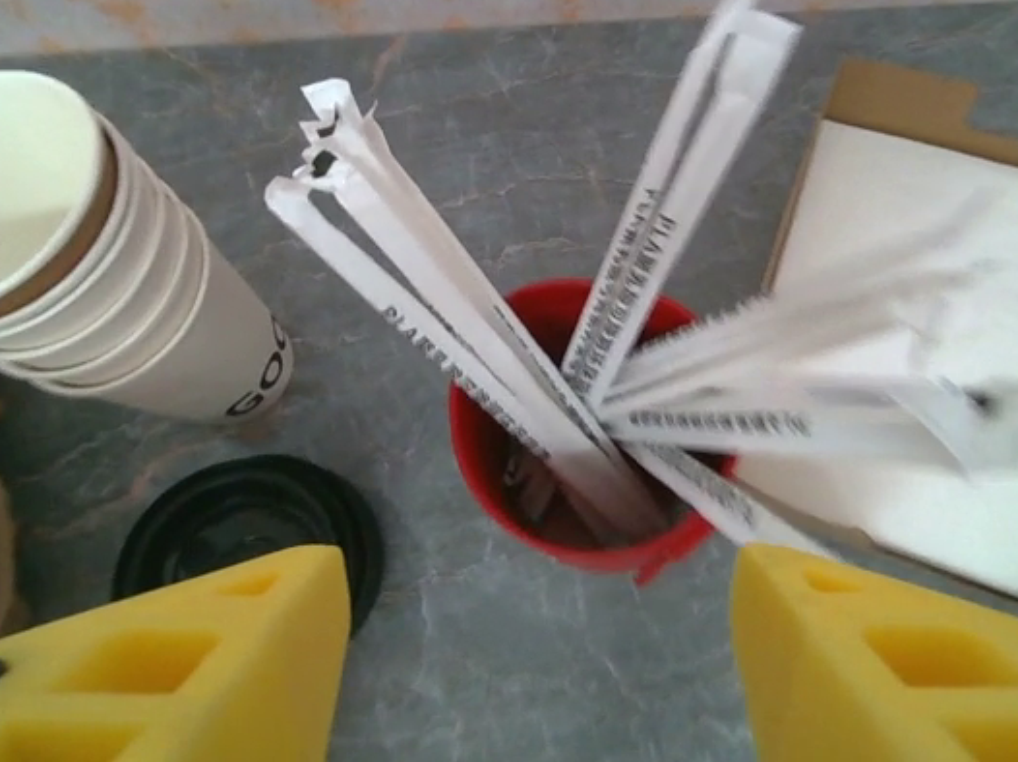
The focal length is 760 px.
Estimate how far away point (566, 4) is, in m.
0.45
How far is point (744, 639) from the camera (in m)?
0.09
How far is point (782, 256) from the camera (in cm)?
36.5
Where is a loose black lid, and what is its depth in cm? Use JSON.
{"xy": [248, 532], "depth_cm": 31.7}
